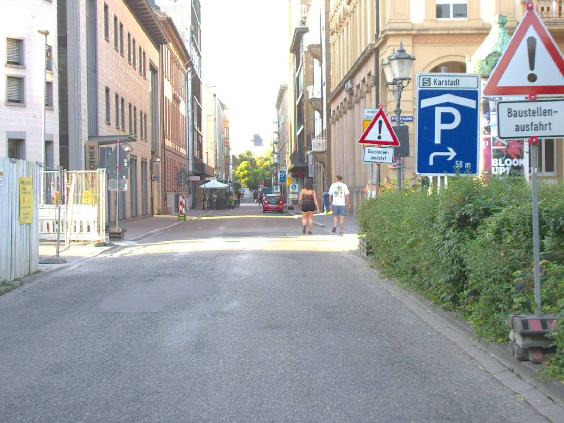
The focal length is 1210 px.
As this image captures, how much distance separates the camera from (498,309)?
11770 mm

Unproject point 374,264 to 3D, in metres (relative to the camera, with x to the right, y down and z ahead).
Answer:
(1.79, 1.02, 23.28)

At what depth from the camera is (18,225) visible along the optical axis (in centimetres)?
1945

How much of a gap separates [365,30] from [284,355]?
49985 mm

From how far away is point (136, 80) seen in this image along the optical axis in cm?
5997

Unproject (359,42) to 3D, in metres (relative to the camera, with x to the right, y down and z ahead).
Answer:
(4.12, -8.89, 64.05)

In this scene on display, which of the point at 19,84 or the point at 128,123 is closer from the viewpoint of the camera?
the point at 19,84

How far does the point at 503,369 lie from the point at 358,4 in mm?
54042

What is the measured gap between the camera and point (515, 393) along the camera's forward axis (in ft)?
30.8

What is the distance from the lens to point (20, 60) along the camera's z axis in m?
38.6

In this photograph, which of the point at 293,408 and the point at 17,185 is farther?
the point at 17,185

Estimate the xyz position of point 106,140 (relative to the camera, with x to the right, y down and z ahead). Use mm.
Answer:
(-6769, -2722, 46511)

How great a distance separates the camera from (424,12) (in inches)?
1769

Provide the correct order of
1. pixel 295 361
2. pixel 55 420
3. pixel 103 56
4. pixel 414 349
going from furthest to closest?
pixel 103 56
pixel 414 349
pixel 295 361
pixel 55 420

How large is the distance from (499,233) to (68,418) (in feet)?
16.8

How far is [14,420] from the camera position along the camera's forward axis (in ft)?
27.1

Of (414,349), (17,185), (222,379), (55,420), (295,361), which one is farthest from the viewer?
(17,185)

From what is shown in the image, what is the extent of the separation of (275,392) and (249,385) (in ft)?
1.20

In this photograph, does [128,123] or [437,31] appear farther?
[128,123]

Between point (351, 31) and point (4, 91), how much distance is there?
34296 millimetres

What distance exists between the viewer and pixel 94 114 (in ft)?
148

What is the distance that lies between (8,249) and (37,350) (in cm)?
696

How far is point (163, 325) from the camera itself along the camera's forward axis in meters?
13.8
